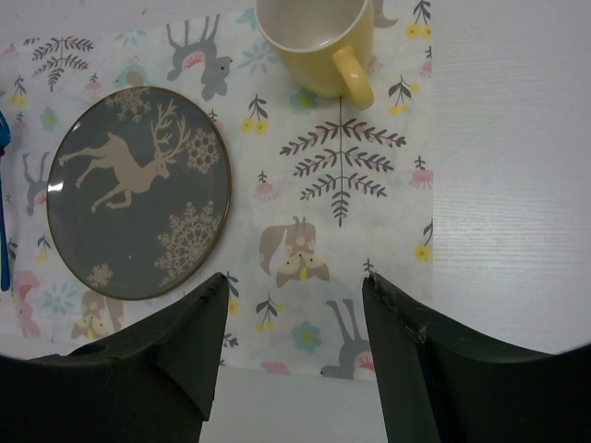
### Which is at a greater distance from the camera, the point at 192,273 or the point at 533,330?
The point at 192,273.

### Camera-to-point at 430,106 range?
~308 mm.

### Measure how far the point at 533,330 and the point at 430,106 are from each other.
~198 mm.

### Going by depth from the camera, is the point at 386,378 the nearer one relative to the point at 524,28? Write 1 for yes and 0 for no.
1

